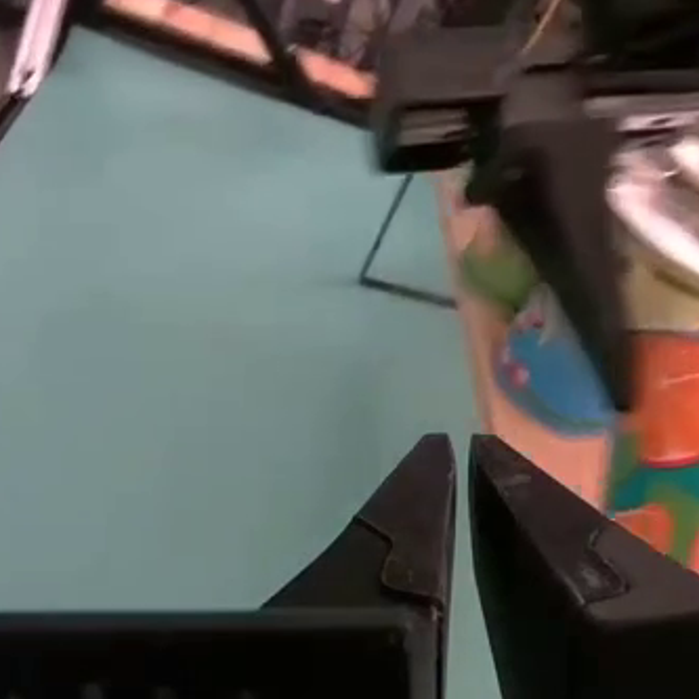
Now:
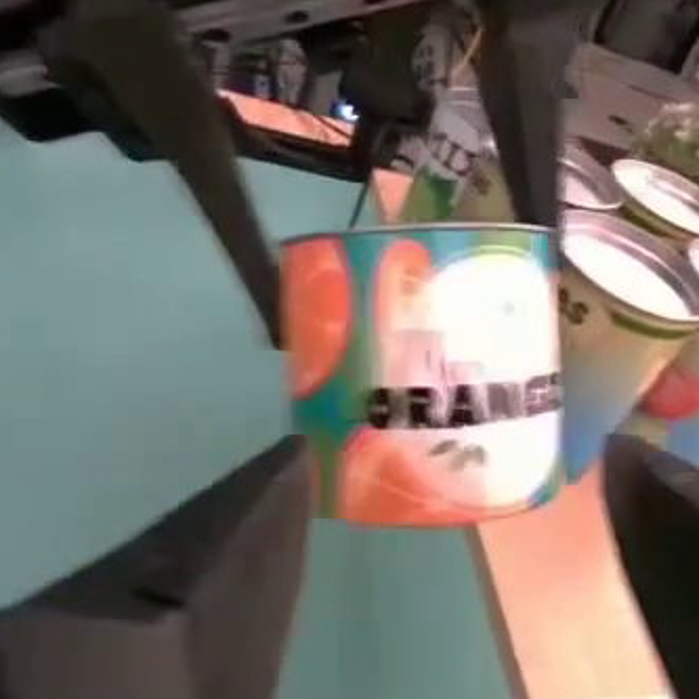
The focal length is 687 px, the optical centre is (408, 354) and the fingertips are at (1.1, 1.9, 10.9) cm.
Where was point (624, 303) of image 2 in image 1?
[667, 258]
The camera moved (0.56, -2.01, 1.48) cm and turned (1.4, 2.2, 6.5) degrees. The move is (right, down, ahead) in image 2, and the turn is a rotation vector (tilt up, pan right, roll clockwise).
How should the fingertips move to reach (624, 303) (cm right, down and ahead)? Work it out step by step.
Same point in image 1: (667, 258)
Lens distortion: small
Corrected for the turn = (667, 258) rotated by (-1.4, -2.2, -6.5) degrees = (625, 249)
Parallax in y = 249 − 303 = -54 px
Pixels from centre = 249 − 354 = -105 px
Depth = (focal length × move down − pixels from centre × move ahead) ÷ parallax = (687 × (-2.01) − (-105) × 1.48) ÷ (-54) = (-1380.87 − (-155.4)) ÷ (-54) = -1225.47 ÷ (-54) = 22.7 cm
Right of the camera = (x − centre x) × depth ÷ focal length = (624 − 408) × 22.7 ÷ 687 = 7.1 cm
Down from the camera = (y − centre y) × depth ÷ focal length = (303 − 354) × 22.7 ÷ 687 = -1.7 cm
From the fingertips = (right, down, depth) − fingertips = (7.1, -1.7, 22.7) − (1.1, 1.9, 10.9) = (6.0, -3.6, 11.8) cm
If I closed now, would that point be between the fingertips? no
